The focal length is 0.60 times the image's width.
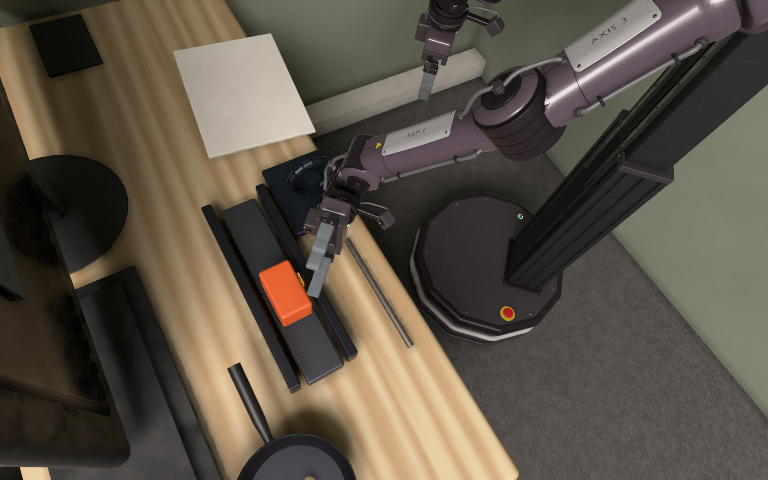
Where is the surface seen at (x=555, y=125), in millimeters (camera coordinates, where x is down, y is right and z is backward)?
(-134, 200, -543)

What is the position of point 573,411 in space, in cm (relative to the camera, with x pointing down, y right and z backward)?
(60.3, 66.7, -163.8)

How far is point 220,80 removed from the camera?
3.714ft

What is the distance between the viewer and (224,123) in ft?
3.534

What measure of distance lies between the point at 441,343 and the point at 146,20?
1338mm

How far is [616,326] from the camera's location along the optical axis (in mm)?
1806

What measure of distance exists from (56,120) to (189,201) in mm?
366

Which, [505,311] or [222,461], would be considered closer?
[222,461]

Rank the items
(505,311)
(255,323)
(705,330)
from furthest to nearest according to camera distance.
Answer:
(705,330) > (505,311) > (255,323)

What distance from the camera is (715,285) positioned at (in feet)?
5.520

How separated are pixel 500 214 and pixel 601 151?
59.7cm

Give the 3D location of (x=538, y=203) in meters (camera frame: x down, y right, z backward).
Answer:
(-0.158, 0.670, -2.018)

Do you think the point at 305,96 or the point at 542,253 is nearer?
the point at 542,253

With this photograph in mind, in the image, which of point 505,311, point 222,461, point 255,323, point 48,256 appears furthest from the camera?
point 505,311

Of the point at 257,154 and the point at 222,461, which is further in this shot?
the point at 257,154

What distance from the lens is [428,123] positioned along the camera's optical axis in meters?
0.661

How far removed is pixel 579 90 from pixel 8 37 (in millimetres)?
1308

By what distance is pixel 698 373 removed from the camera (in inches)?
69.44

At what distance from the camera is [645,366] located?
1.748 meters

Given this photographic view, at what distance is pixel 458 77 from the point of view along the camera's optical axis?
7.298 ft

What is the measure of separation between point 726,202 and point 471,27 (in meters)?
1.288

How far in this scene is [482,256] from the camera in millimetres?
1568

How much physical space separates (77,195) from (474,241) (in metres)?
1.137
